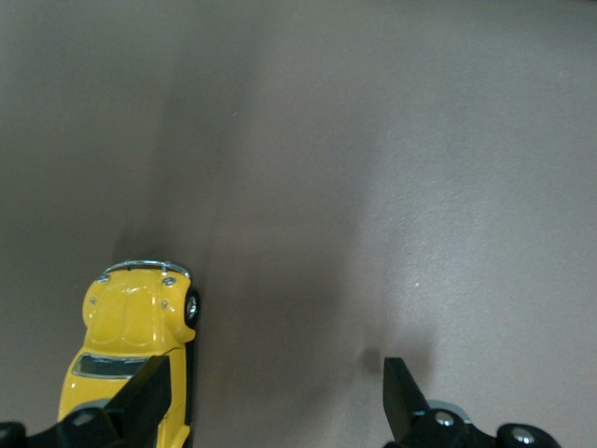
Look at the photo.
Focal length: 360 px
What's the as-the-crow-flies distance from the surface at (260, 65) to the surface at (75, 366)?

6.1in

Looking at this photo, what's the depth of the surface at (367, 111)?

6.5in

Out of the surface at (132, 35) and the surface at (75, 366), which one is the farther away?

the surface at (132, 35)

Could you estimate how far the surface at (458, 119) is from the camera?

6.3in

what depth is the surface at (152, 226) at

6.9in

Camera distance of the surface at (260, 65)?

6.8in

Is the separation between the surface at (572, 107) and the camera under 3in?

no

